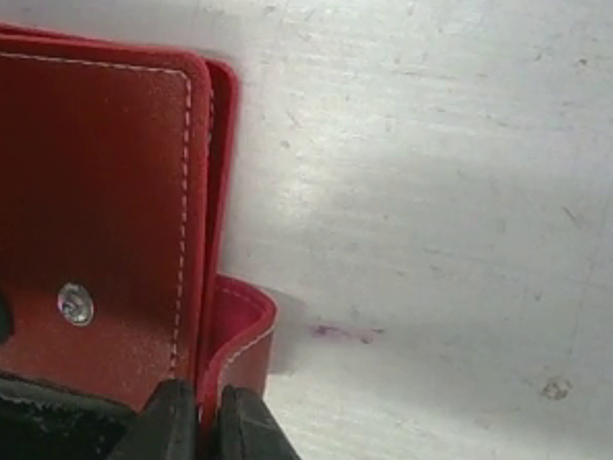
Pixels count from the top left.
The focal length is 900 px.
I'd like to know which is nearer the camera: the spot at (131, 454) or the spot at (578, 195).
The spot at (131, 454).
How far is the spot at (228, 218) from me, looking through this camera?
17.5 cm.
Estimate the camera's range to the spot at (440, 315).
17.1 cm.
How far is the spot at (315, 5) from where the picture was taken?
16.0 cm.
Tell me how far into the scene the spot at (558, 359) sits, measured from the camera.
16.8 cm.
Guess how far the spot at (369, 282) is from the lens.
17.3 cm.
